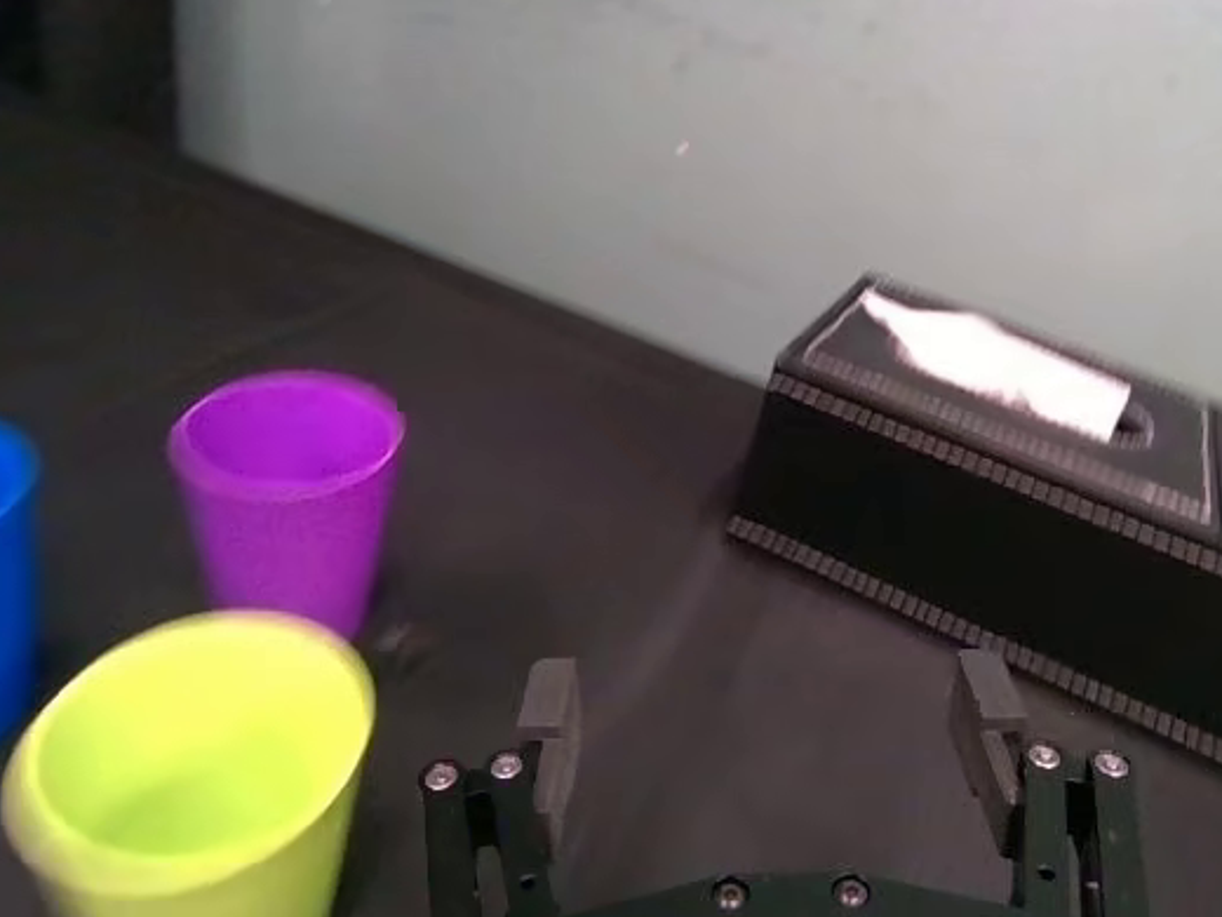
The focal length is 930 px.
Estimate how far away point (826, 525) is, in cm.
38.7
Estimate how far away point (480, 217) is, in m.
0.911
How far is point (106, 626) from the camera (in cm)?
30.6
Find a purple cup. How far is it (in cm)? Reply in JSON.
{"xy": [283, 457], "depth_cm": 32.0}
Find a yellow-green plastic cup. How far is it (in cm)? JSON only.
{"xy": [177, 791], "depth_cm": 21.9}
